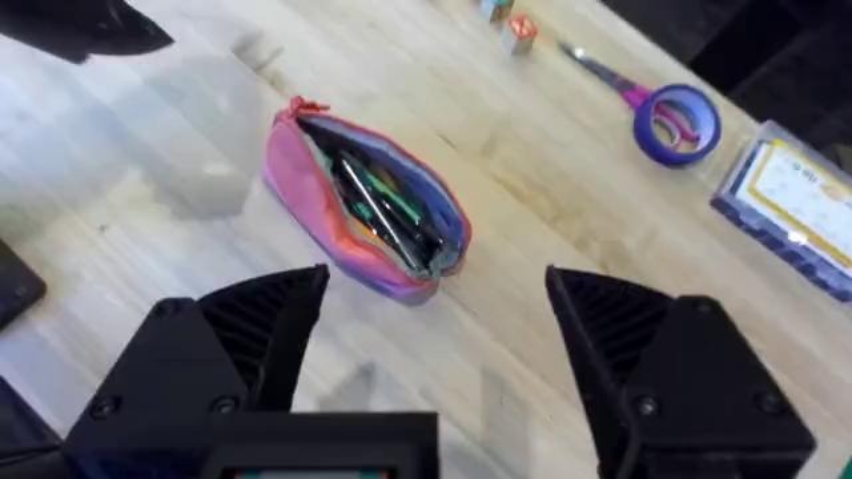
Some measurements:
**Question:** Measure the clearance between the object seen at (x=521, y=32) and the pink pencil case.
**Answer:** 243 millimeters.

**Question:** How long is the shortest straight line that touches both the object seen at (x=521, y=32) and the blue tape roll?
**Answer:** 149 millimeters.

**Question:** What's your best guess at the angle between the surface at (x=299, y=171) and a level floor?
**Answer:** 65°.

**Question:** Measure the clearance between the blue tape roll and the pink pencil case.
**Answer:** 266 millimeters.

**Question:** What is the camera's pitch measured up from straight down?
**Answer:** 20°.

